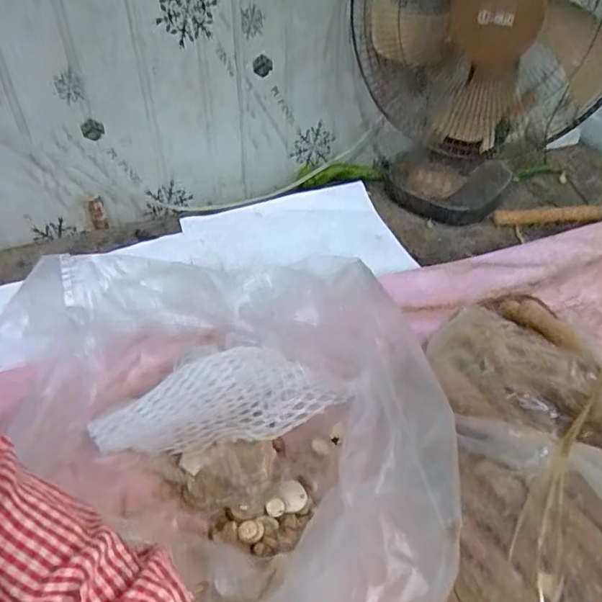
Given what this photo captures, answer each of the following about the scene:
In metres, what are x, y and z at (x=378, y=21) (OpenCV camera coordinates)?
(0.111, -0.400, 0.781)

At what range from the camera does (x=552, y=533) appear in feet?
1.40

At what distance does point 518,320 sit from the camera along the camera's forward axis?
23.36 inches

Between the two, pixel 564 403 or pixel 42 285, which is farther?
pixel 42 285

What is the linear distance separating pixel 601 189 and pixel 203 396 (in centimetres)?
88.0

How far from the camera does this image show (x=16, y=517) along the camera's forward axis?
314 mm

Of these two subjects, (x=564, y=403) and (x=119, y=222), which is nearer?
(x=564, y=403)

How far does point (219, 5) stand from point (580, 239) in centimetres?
66.6

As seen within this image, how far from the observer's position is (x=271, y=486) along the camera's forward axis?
1.831 feet

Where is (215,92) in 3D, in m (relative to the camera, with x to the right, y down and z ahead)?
(-0.125, -0.304, 0.795)

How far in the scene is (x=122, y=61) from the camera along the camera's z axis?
67.1cm

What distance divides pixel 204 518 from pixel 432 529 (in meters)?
0.23

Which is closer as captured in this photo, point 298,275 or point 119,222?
point 298,275

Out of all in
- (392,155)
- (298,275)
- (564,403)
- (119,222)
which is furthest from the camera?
(392,155)

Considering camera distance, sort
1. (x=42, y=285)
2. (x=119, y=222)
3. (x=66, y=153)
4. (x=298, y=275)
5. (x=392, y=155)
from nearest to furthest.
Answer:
(x=42, y=285) < (x=298, y=275) < (x=66, y=153) < (x=119, y=222) < (x=392, y=155)

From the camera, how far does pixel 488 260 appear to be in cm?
87.4

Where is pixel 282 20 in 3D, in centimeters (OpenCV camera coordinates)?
(-2.6, -39.0, 75.7)

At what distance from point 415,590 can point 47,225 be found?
0.73 m

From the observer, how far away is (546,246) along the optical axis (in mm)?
897

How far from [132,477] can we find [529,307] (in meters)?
0.46

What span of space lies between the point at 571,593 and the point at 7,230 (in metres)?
0.83

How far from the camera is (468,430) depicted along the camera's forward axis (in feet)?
1.68

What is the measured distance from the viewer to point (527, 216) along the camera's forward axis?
93.7 centimetres
